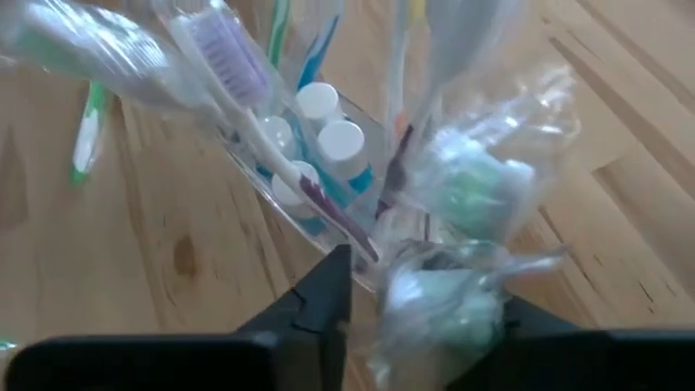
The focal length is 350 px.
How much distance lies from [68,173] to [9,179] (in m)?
0.06

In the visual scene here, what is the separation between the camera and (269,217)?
259 mm

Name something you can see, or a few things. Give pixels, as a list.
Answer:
- wrapped toothbrush (456, 206)

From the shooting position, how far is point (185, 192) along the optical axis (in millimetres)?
275

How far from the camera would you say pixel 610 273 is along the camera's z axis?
0.708ft

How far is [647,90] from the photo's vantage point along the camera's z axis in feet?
0.84

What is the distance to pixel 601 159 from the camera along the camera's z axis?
0.24m

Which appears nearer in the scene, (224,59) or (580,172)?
(224,59)

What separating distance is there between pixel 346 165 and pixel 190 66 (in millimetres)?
82

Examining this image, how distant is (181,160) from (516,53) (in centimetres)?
28.5

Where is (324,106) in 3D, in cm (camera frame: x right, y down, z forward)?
(-1.5, -4.3, 17.3)

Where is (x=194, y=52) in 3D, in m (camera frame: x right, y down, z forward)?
(-0.044, -0.039, 0.097)

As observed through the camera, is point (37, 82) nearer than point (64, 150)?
No

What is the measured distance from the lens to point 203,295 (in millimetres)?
244

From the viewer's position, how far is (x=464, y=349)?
0.224ft

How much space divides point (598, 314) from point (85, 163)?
394 millimetres

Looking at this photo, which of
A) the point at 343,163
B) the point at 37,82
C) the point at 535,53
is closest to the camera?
the point at 343,163

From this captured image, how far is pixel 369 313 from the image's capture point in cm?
22.6
